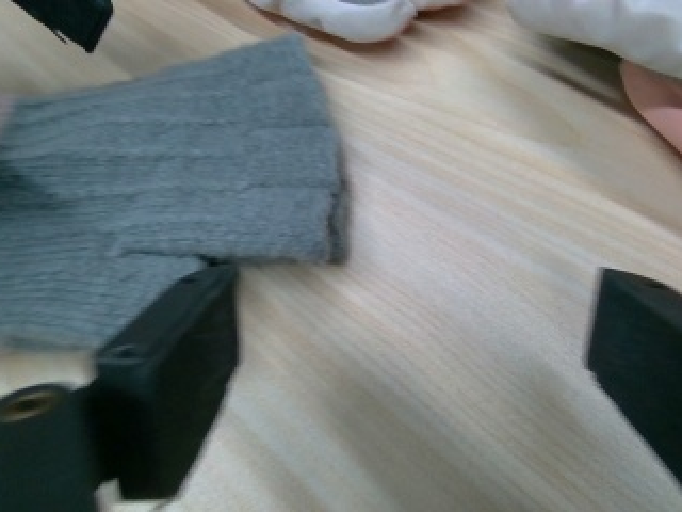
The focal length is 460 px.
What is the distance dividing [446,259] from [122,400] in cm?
9.7

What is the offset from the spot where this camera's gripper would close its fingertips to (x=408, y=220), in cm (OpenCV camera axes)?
(0.6, -1.8, 3.4)

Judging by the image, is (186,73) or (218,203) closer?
(218,203)

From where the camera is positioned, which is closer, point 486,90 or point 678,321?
point 678,321

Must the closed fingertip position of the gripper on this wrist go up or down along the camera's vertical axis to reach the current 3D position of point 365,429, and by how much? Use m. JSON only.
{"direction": "down", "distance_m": 0.039}

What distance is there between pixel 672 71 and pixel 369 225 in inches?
3.56

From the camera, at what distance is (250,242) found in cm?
14.3

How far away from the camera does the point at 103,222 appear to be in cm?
15.2

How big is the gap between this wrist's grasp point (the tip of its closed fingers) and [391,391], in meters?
0.032

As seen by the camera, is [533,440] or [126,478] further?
[533,440]

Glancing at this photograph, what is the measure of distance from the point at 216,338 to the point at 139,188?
0.094m

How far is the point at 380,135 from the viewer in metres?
0.163

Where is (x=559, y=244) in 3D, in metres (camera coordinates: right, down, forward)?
(0.064, -0.003, 0.132)

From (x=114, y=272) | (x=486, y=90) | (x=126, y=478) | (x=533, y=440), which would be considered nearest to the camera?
(x=126, y=478)

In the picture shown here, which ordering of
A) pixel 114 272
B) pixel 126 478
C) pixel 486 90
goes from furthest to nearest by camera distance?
pixel 486 90, pixel 114 272, pixel 126 478

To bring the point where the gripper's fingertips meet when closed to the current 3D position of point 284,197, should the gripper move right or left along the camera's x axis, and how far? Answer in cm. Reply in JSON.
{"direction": "left", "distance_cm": 3.3}

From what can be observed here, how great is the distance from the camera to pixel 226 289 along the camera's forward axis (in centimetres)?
9.0

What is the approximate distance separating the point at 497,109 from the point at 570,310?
7.5 cm

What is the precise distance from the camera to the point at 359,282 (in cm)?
13.9

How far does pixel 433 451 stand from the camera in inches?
4.49

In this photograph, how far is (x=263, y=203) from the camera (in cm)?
15.0

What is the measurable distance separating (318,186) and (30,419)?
10.6cm

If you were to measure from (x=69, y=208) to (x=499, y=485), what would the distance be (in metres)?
0.152

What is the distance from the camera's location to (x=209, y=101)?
16.8 cm

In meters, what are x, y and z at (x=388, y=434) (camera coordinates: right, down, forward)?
(0.012, 0.046, 0.118)

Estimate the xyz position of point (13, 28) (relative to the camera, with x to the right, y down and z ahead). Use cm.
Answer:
(-16.1, -11.2, 23.6)

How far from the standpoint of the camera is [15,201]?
6.21 inches
